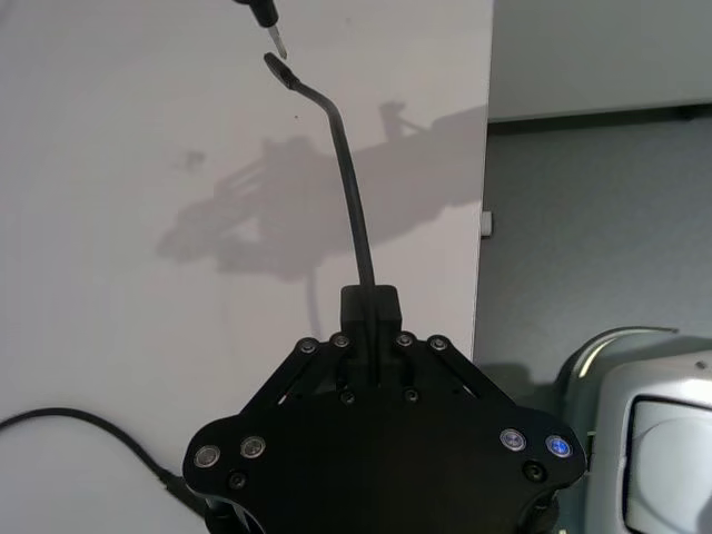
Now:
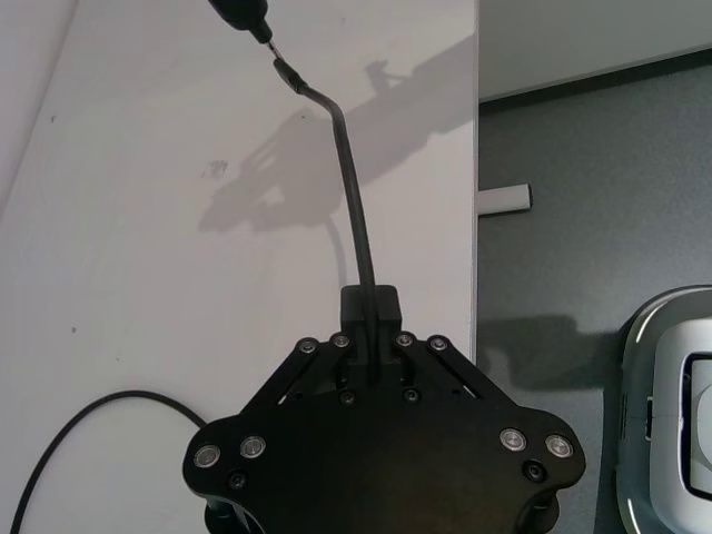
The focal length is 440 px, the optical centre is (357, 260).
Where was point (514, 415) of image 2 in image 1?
on the gripper
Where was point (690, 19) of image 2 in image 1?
[654, 77]
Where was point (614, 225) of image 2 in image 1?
[568, 261]
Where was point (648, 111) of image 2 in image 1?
[606, 156]
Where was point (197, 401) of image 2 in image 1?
[138, 421]
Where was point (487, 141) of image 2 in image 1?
hidden
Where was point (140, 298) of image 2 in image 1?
[77, 288]
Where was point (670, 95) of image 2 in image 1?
[626, 144]
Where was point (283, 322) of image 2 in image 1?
[252, 336]
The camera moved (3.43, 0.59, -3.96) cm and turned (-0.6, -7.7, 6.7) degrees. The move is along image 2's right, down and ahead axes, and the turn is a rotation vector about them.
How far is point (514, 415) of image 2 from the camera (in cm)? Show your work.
In image 1: it moves with the camera, so can't triangulate
Depth by eye ≈ 10.9 cm
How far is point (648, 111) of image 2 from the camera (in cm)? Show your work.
In image 1: (606, 156)
Lens distortion: small
Corrected for the turn = (606, 156) rotated by (0.6, 7.7, -6.7) degrees = (676, 107)
Parallax in x = 676 - 648 = 28 px
Pixels from centre = 676 - 357 = 319 px
Depth = (focal length × move right - pixels from centre × move ahead) / parallax = (440 × 3.43 - 319 × (-3.96)) / 28 = (1509.2 - (-1263.24)) / 28 = 2772.44 / 28 = 99.0 cm
